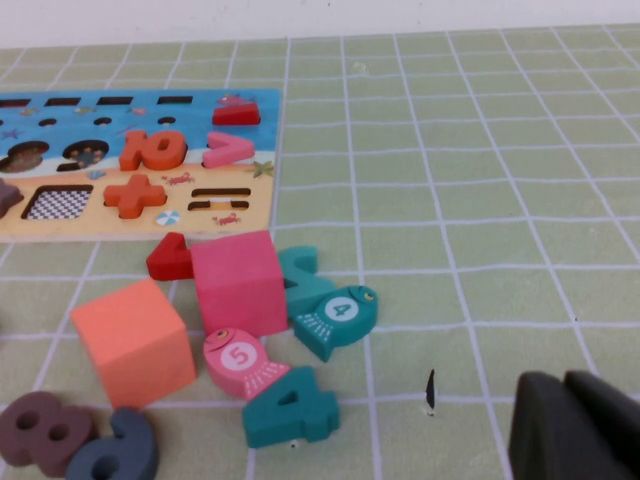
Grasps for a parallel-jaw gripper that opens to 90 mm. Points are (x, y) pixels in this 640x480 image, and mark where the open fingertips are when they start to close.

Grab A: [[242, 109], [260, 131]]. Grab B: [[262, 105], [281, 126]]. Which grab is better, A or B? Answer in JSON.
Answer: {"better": "A", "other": "misses"}

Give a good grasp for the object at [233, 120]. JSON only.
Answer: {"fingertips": [[186, 125], [286, 118]]}

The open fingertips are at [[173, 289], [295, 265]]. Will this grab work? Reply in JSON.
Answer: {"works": true}

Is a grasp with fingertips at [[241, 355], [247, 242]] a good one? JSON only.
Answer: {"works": true}

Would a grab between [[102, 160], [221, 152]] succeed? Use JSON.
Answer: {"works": false, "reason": "blocked"}

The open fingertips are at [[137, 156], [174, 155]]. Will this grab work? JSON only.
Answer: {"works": false, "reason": "too_narrow"}

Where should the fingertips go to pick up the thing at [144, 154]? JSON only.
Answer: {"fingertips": [[109, 157], [202, 154]]}

